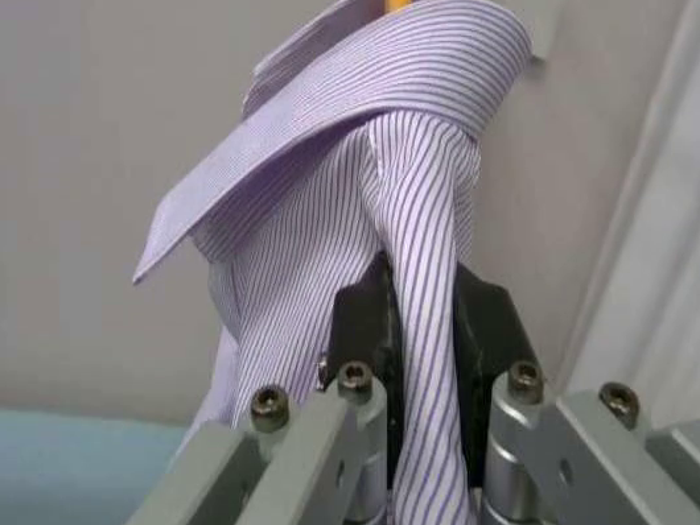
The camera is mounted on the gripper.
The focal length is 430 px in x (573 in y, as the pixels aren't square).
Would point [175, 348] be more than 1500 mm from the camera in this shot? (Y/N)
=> N
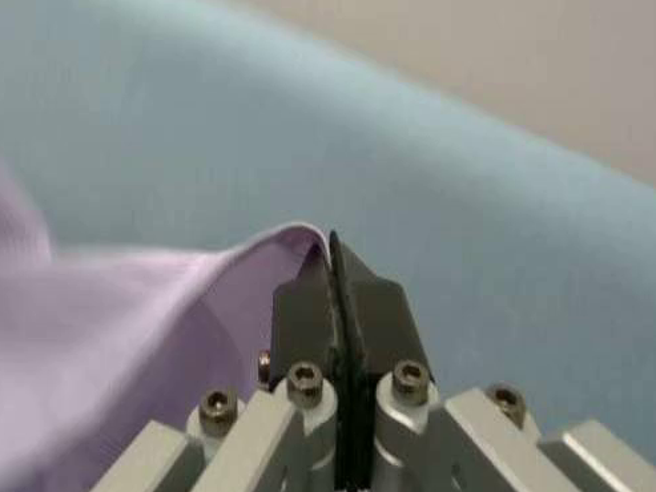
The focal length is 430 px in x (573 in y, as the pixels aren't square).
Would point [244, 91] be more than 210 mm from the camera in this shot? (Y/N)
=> Y
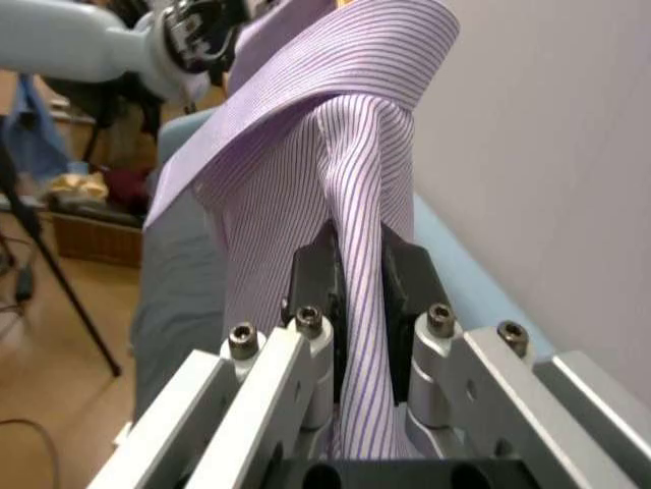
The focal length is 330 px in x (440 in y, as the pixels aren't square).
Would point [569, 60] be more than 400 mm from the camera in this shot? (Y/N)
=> Y
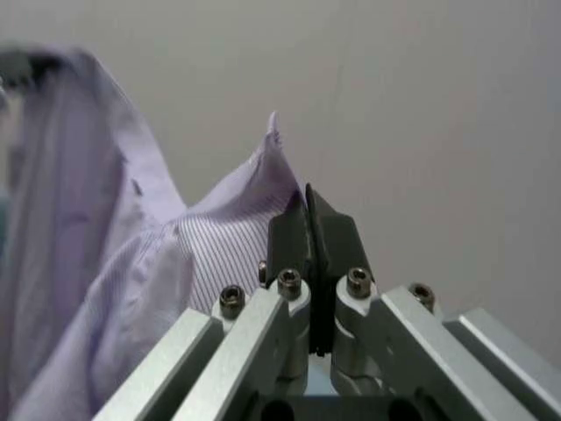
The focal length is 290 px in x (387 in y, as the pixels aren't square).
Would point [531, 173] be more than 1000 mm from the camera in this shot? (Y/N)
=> N
